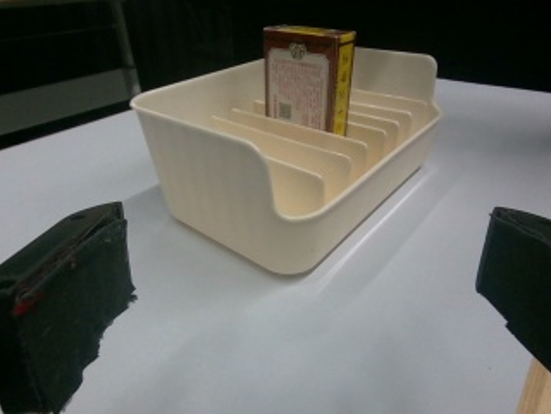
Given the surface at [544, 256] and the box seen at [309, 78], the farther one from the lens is the box seen at [309, 78].
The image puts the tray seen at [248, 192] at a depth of 203 millimeters.
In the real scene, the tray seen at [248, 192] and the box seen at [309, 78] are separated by 113 millimeters, point to point.
